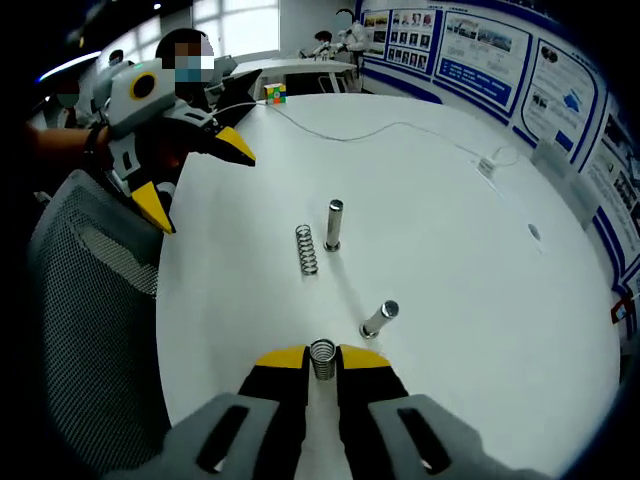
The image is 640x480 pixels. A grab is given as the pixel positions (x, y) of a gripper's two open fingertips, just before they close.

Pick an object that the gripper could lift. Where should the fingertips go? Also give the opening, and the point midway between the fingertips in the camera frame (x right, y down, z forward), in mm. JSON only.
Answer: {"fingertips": [[306, 240], [359, 219]], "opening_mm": 56, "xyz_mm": [10, -16, 192]}

